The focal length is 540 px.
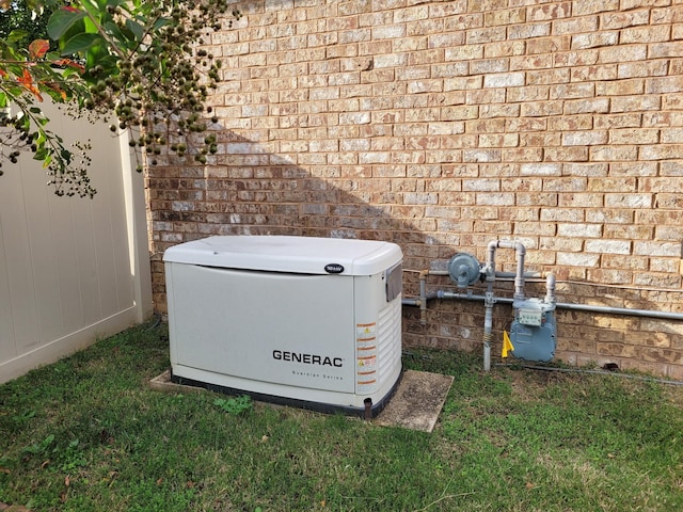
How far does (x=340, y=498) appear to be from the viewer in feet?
7.48

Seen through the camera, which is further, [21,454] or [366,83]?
[366,83]

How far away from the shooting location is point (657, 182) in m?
3.14

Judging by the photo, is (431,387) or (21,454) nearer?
(21,454)

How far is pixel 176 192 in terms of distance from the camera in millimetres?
4453

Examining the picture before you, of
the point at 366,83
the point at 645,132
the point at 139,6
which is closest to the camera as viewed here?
the point at 139,6

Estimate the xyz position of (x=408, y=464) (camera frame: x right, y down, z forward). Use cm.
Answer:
(31, 96, 248)

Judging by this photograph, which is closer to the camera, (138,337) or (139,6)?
(139,6)

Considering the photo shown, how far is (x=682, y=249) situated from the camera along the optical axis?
314 centimetres

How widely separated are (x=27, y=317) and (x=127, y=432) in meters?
1.44

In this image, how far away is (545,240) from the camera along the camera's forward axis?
3430mm

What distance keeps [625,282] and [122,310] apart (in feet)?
12.5

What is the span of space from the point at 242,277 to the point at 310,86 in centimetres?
163

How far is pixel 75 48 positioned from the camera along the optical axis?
143 centimetres

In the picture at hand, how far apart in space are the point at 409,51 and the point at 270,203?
1.49 metres

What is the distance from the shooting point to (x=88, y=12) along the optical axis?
55.6 inches

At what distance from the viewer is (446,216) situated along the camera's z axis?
365 centimetres

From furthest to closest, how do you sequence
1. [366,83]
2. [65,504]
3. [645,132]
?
1. [366,83]
2. [645,132]
3. [65,504]

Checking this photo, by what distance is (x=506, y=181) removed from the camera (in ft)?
11.4

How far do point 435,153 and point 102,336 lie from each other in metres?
2.96

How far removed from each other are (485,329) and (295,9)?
8.43 ft

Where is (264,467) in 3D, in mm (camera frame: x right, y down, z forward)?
(-356, 975, 2490)

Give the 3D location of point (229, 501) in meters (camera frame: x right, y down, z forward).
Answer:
(-0.47, 1.04, 2.29)
